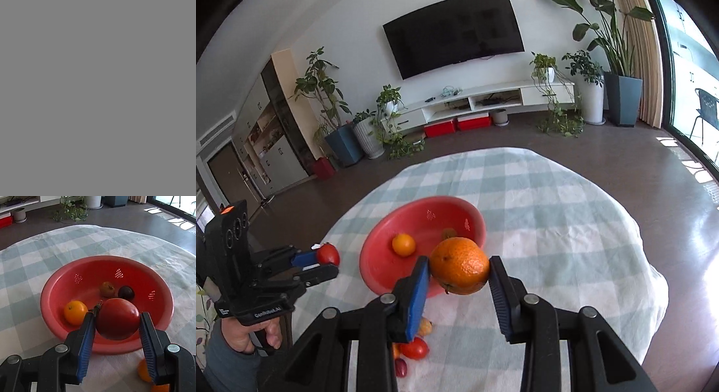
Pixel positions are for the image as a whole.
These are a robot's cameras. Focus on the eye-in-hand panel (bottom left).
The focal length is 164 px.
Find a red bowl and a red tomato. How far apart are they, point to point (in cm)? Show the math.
Red bowl: pixel (68, 289), depth ≈ 28.2 cm
Red tomato: pixel (117, 322), depth ≈ 10.6 cm
Difference across the image ≈ 8.6 cm
Depth difference = 28.2 - 10.6 = 17.6 cm
Total distance = √(difference across the image² + depth difference²) = √(8.6² + 17.6²) = 19.6 cm
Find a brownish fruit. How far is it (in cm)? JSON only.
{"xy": [107, 289], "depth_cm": 29.8}
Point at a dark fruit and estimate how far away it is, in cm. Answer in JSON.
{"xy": [126, 292], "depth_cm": 29.2}
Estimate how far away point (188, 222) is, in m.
2.09
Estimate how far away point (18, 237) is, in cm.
139.6
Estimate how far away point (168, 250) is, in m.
0.47
